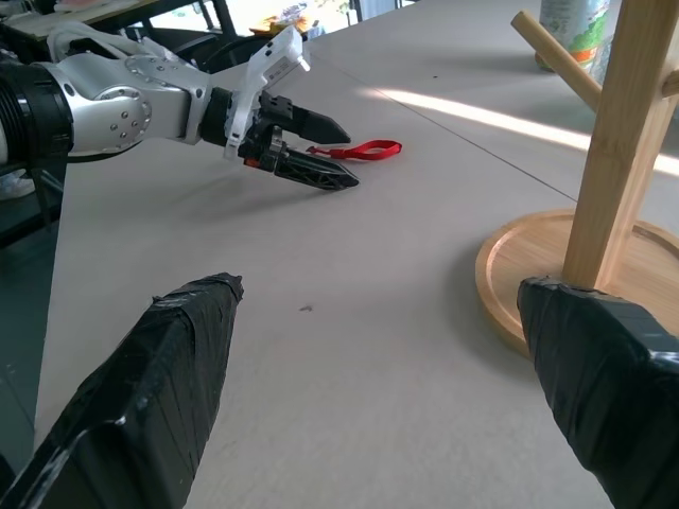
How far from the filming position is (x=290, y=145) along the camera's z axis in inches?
17.52

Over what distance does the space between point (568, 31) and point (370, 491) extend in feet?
1.47

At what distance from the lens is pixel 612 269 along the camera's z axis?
21.3 cm

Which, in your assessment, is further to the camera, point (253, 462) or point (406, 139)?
point (406, 139)

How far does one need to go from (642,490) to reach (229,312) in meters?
0.08

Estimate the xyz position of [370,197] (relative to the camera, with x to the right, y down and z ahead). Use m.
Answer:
(0.031, -0.048, 0.348)

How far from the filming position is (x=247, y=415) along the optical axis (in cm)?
22.7

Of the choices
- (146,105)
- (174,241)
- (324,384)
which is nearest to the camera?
(324,384)

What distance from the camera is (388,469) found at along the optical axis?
0.634 feet

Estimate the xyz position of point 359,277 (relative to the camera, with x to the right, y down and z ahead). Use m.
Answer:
(0.018, 0.015, 0.284)

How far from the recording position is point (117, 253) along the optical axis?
1.182 ft

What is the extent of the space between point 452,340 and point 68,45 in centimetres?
112.8

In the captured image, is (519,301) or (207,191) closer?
(519,301)

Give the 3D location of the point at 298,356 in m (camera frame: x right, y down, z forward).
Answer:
(-0.020, 0.060, 0.247)

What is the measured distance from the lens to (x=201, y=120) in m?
0.34

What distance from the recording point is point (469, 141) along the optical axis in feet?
1.26

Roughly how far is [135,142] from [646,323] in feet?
1.09

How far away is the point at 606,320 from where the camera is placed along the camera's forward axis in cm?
7.0

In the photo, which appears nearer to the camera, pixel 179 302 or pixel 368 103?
pixel 179 302

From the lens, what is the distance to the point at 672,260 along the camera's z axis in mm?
224

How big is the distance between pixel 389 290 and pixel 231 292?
0.19 metres

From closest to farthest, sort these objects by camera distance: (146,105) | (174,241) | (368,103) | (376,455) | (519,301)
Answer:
1. (519,301)
2. (376,455)
3. (146,105)
4. (174,241)
5. (368,103)

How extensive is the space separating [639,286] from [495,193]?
127 millimetres
